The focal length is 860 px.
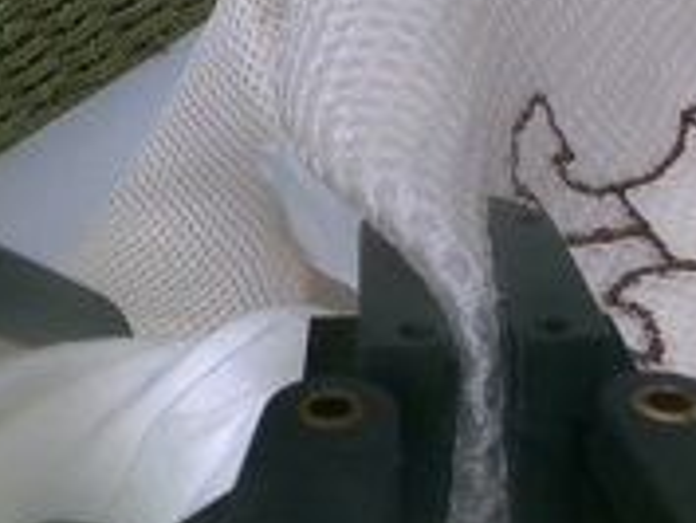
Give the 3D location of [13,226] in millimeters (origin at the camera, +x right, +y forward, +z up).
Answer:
(-123, 319, 13)

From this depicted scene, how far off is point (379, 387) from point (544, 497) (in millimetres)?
21

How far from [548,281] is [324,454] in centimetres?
3.4

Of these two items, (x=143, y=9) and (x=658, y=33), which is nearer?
(x=658, y=33)

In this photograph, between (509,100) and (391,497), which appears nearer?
(391,497)

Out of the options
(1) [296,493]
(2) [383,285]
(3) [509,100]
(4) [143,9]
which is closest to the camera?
(1) [296,493]

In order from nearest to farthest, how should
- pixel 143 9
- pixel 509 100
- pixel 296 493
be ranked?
pixel 296 493 < pixel 509 100 < pixel 143 9

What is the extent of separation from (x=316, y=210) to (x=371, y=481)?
75 millimetres

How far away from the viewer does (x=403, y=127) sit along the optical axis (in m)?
0.106

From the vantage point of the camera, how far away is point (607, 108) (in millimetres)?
191

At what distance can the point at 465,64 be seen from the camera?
0.453ft

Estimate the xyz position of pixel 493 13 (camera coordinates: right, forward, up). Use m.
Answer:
(0.028, 0.162, 0.048)

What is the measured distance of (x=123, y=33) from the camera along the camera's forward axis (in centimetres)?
34.2

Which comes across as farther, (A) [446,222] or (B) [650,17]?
(B) [650,17]

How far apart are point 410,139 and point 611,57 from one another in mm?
105

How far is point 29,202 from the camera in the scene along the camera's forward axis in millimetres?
325

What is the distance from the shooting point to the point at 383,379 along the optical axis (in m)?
0.081

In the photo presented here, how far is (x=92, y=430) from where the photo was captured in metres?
0.141

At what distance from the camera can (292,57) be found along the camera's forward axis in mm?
123

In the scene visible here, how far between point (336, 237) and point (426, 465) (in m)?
0.056

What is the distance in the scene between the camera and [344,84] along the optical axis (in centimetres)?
11.0

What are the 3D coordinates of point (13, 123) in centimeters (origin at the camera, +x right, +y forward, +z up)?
(-13.1, 33.7, 5.4)
